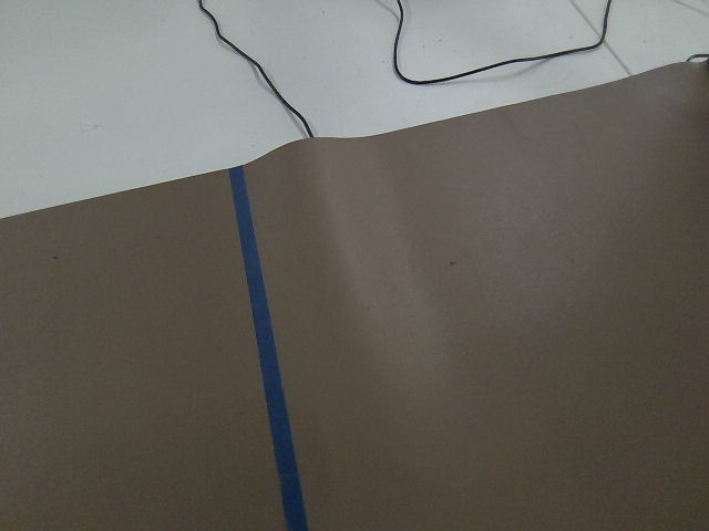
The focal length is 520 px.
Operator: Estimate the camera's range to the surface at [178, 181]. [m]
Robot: 0.36
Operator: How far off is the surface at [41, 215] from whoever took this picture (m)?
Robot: 0.35
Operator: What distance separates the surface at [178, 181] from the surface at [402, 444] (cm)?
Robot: 23
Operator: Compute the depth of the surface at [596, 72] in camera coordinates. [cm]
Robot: 55
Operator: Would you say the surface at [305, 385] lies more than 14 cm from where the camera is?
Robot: yep
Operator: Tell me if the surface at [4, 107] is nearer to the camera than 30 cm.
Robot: nope
